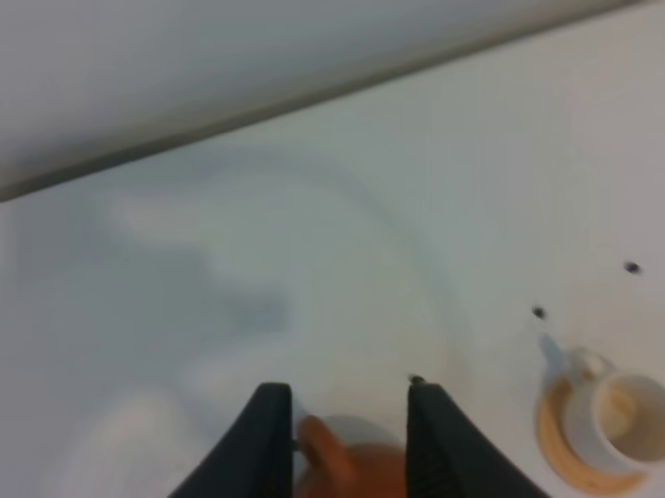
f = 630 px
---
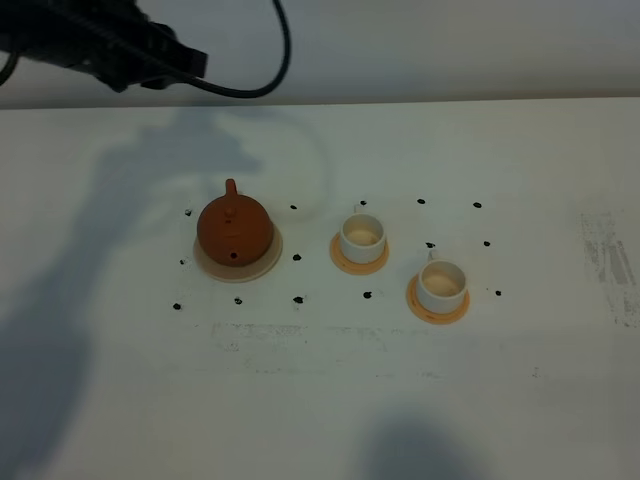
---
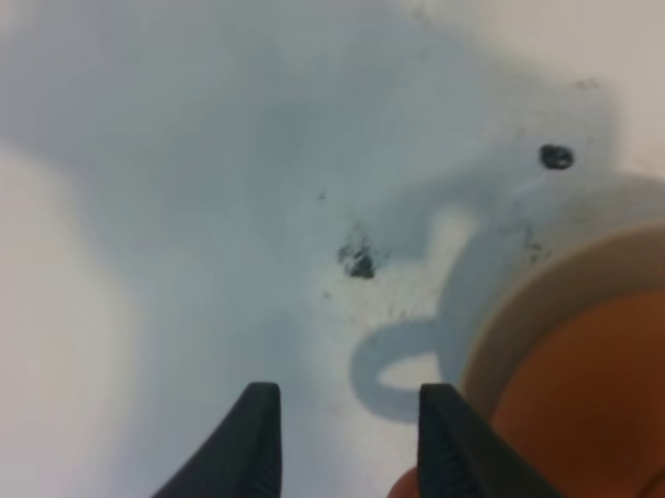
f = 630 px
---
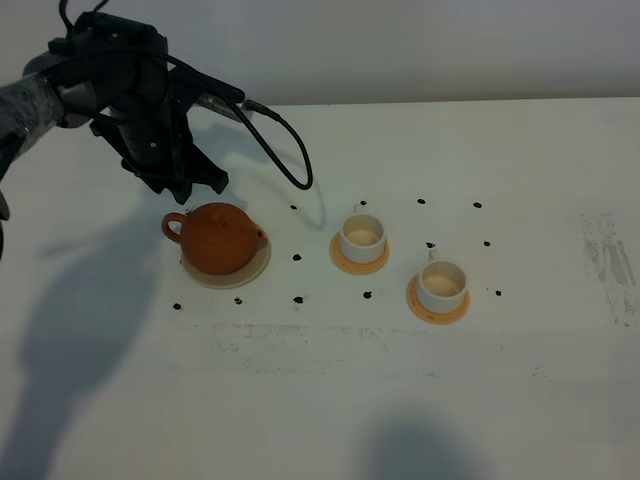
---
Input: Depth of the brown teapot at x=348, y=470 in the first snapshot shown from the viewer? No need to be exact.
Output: 11 in
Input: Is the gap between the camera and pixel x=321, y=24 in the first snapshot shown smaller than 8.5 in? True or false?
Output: false
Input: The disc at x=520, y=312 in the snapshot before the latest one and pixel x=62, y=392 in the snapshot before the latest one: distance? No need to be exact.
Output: 5 in
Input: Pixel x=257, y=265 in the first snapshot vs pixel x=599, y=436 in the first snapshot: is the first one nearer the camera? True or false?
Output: false
